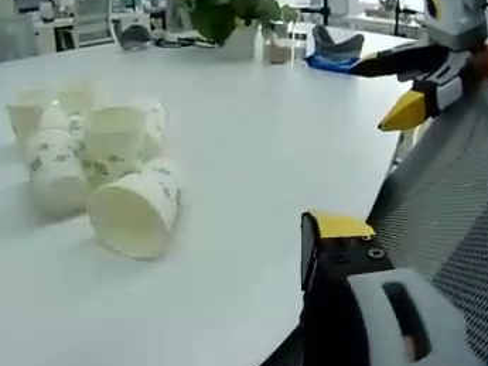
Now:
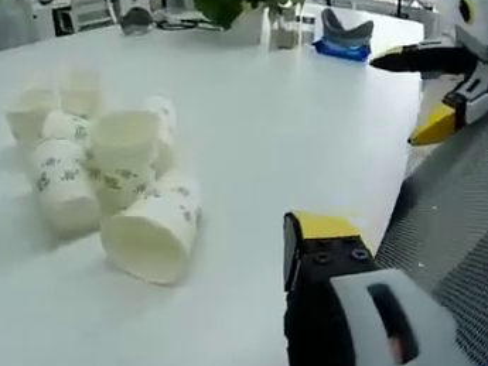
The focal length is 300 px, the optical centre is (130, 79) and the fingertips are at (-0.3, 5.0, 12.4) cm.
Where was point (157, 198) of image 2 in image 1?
[141, 177]
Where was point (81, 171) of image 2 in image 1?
[72, 157]
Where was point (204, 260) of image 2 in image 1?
[186, 240]
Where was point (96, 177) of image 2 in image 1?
[88, 166]
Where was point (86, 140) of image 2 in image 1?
[80, 132]
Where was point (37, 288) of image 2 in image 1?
[24, 261]
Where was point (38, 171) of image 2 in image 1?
[33, 155]
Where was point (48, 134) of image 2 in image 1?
[44, 126]
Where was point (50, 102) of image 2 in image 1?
[47, 100]
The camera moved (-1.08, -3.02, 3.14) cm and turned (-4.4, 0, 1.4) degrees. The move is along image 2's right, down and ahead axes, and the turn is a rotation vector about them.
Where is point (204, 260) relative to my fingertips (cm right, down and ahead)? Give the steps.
Same point in image 1: (186, 240)
Lens distortion: too large to triangulate
Estimated depth ≈ 22.0 cm
Right of the camera ≈ 6.4 cm
Down from the camera ≈ 15.7 cm
Offset = (right, down, depth) − fingertips = (6.4, 15.7, 22.0) − (-0.3, 5.0, 12.4) = (6.7, 10.7, 9.6) cm
Is that point where the fingertips would close? no
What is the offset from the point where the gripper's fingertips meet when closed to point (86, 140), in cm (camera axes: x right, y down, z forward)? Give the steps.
Same point in image 1: (80, 132)
Lens distortion: small
With the camera's turn undone = (80, 132) rotated by (4.4, 0, -1.4) degrees = (82, 110)
Disparity in y = 110 − 140 = -30 px
Pixels from centre = 110 − 79 = 31 px
Depth = (focal length × move down − pixels from centre × move ahead) / disparity = (300 × (-3.02) − 31 × 3.14) / (-30) = (-906 − 97.34) / (-30) = -1003.34 / (-30) = 33.4 cm
Right of the camera ≈ -5.0 cm
Down from the camera ≈ 6.9 cm
Offset = (right, down, depth) − fingertips = (-5.0, 6.9, 33.4) − (-0.3, 5.0, 12.4) = (-4.7, 1.9, 21.0) cm
Is that point where the fingertips would close? no
